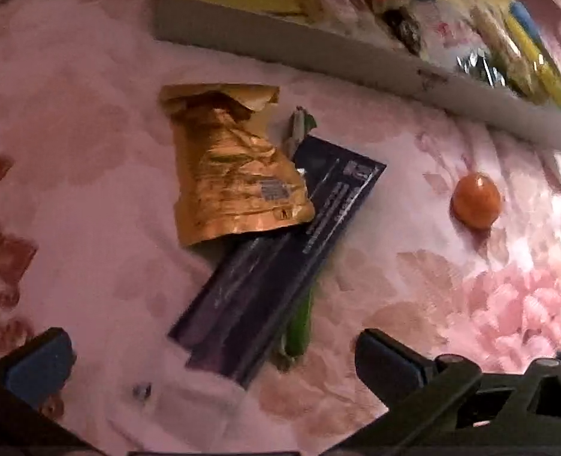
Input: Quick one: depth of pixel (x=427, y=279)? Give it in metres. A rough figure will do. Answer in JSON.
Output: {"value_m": 0.23}
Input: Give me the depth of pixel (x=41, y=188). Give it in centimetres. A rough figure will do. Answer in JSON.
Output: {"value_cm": 18}
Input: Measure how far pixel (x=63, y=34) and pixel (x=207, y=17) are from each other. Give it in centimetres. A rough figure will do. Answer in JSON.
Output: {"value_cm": 9}
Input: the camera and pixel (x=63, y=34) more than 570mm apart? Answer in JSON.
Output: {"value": false}
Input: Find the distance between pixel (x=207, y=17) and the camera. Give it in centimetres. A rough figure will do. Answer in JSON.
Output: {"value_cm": 25}
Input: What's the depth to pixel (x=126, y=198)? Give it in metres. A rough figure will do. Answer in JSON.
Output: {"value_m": 0.19}
